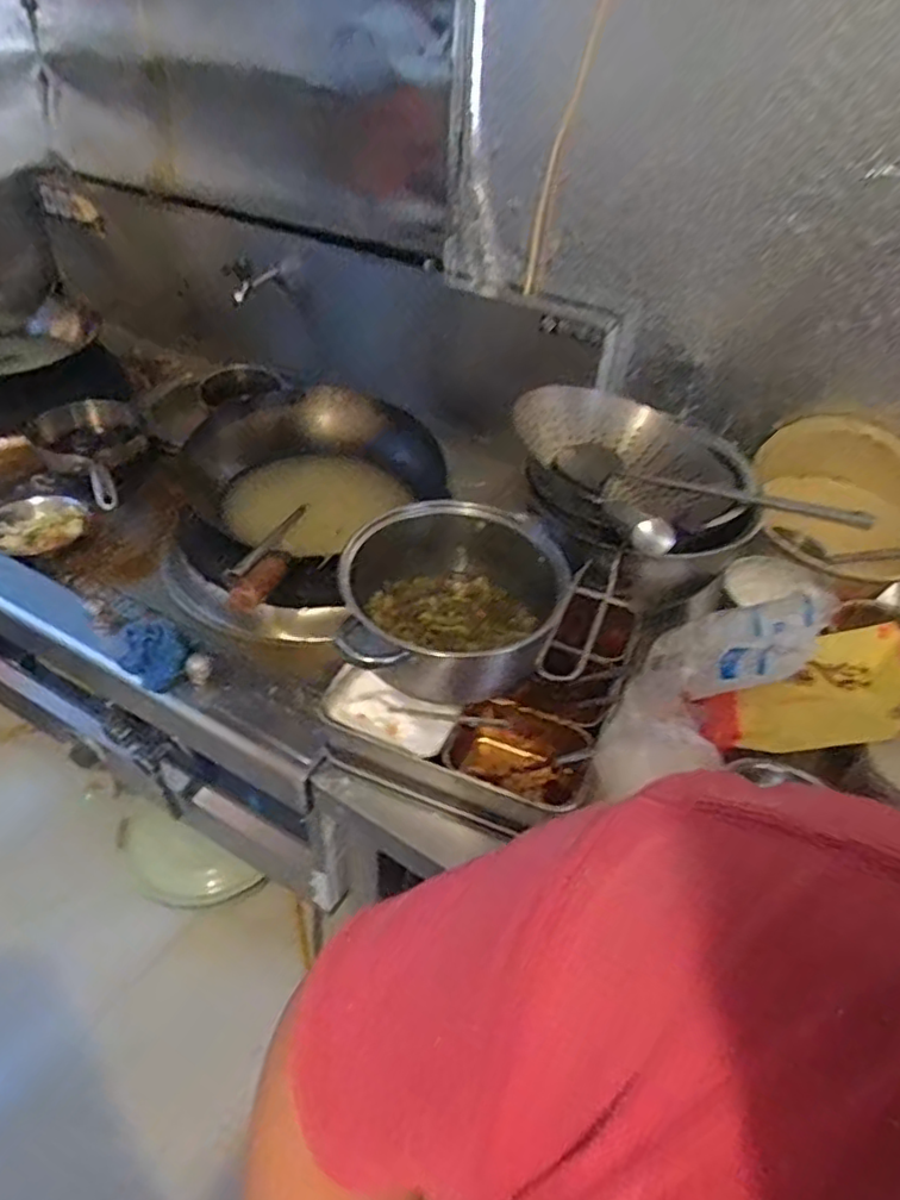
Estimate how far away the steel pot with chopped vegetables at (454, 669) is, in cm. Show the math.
Opposite edges: (338, 589), (571, 589)
Real size ~ 25.4 cm
Apparent size = 571 - 338 = 233 px
Focal length ~ 730 px
Distance from the camera = focal length * real size / apparent size = 730 * 25.4 / 233 = 79.6 cm
